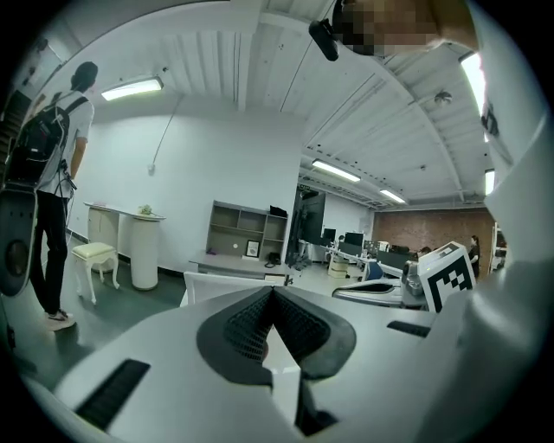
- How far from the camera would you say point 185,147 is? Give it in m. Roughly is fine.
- 1.4 m
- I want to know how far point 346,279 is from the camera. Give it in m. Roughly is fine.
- 3.2 m
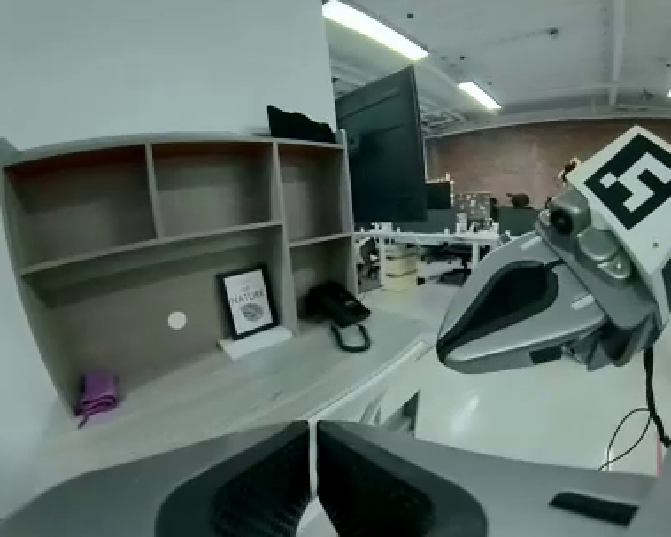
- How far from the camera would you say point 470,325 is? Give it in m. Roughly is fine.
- 0.2 m
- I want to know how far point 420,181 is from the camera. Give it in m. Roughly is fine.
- 1.2 m
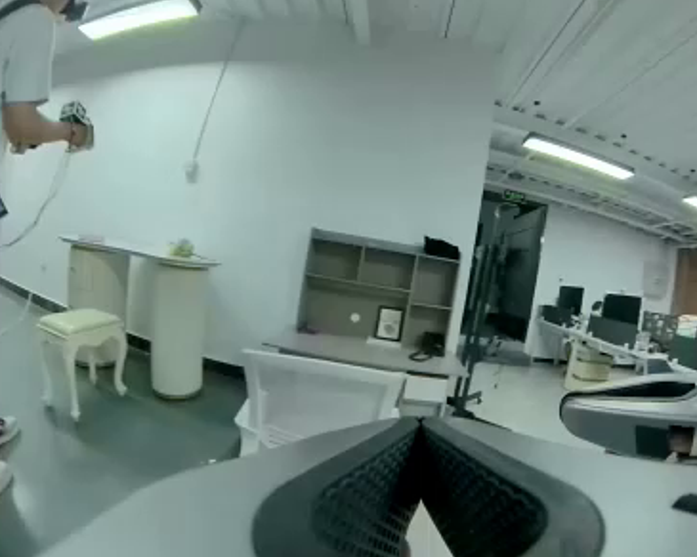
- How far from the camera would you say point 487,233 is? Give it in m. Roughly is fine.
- 2.1 m
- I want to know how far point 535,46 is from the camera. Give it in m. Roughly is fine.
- 1.4 m
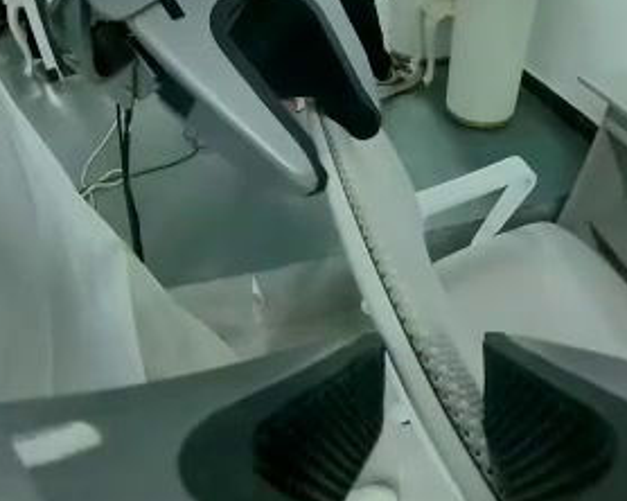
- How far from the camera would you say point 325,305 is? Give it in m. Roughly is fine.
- 1.0 m
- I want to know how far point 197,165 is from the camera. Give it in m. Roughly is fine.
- 1.3 m
